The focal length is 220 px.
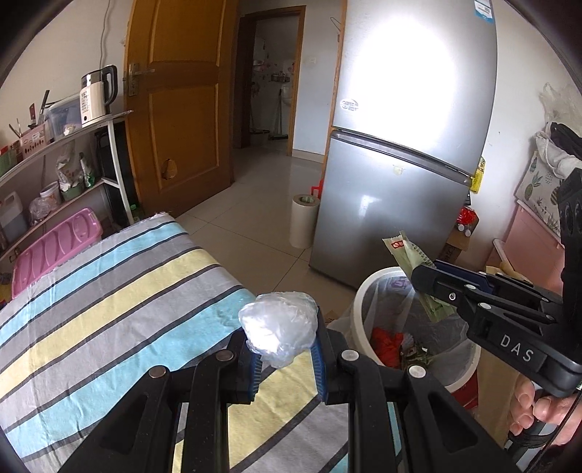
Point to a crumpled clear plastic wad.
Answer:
[278,326]

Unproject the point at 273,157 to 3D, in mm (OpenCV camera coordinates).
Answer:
(-173, -1127, 2425)

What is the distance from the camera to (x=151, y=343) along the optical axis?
19.1 cm

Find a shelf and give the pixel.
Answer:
(66, 135)

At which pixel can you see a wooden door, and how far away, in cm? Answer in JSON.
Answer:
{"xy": [182, 109], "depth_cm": 97.3}

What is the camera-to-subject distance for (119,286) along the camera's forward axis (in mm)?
241

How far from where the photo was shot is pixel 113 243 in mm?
302

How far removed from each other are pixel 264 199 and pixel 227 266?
2.298 feet

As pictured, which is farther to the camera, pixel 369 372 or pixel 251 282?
pixel 251 282

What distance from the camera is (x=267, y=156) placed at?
2.456 meters

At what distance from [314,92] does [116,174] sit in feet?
6.882

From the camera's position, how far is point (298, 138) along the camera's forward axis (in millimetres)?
2357

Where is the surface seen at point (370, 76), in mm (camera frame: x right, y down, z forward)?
(238, -518, 461)

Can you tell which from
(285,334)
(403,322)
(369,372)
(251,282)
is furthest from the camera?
(251,282)

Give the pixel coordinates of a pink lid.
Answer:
[55, 247]

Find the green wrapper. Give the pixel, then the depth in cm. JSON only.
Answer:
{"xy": [413, 255], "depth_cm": 14.9}

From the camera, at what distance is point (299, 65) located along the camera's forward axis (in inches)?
70.47

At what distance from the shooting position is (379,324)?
0.421 m

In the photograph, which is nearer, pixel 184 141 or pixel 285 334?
pixel 285 334

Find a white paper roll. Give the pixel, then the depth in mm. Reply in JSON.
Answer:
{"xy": [304, 222], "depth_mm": 1045}

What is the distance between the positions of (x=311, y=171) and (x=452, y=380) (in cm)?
218.3

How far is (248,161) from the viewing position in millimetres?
2240

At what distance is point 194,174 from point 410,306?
1390mm
